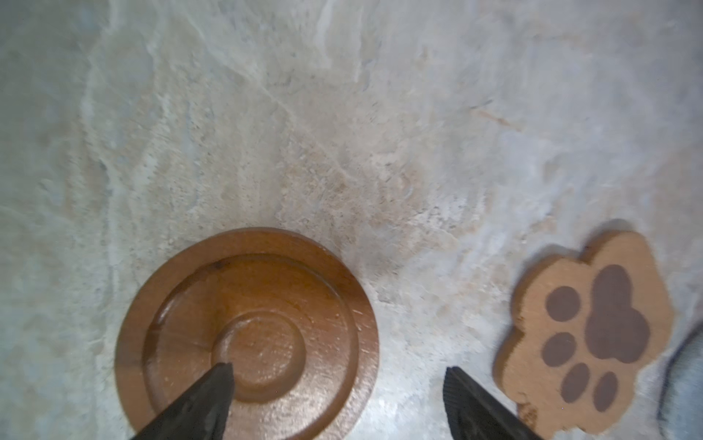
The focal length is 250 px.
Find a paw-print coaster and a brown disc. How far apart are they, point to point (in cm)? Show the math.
Paw-print coaster: at (591, 307), depth ≈ 14.2 cm
Brown disc: at (255, 300), depth ≈ 10.5 cm
Difference across the image ≈ 18.3 cm
Depth difference = 14.2 − 10.5 = 3.7 cm
Straight-line distance = √(difference across the image² + depth difference²) = √(18.3² + 3.7²) = 18.7 cm
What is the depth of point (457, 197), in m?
0.128
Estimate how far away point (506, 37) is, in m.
0.123
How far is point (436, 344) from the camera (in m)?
0.133
